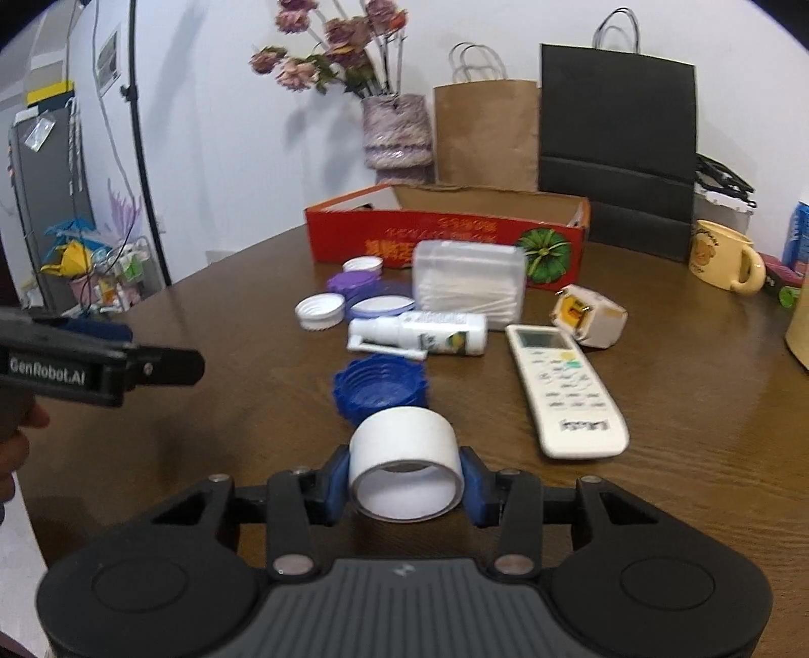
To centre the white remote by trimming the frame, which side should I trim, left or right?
left

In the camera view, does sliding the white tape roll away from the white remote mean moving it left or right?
left

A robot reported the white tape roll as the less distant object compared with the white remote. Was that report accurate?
yes

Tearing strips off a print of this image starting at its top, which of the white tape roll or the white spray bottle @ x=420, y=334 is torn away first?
the white spray bottle

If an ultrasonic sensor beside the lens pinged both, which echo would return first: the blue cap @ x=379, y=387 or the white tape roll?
the white tape roll

